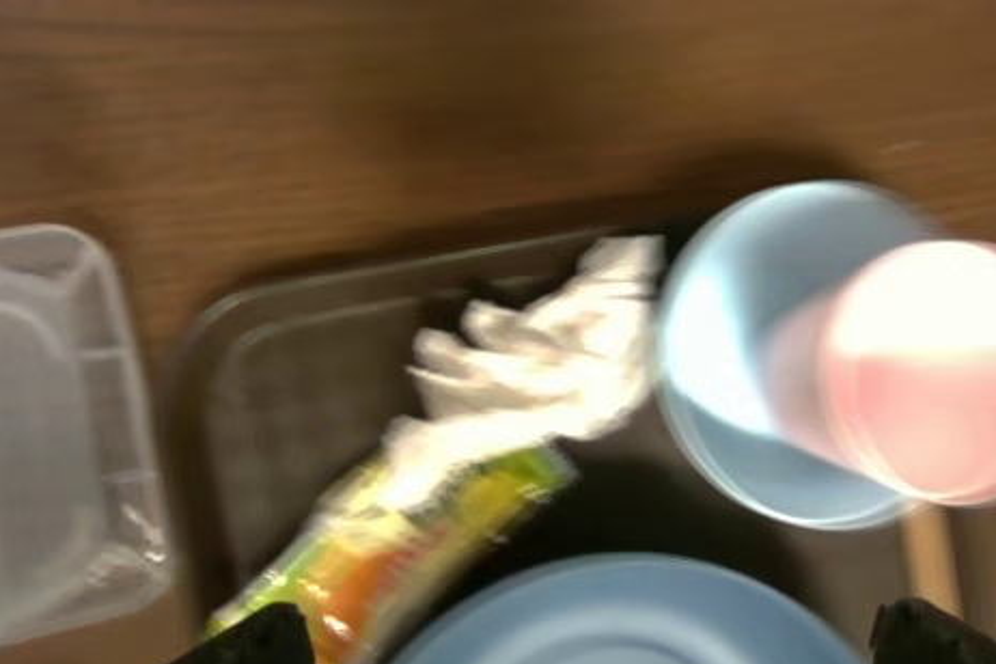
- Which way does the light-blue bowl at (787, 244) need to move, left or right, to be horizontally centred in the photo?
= left
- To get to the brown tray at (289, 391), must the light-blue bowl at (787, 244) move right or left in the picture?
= left
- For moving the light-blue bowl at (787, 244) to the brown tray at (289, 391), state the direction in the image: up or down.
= down
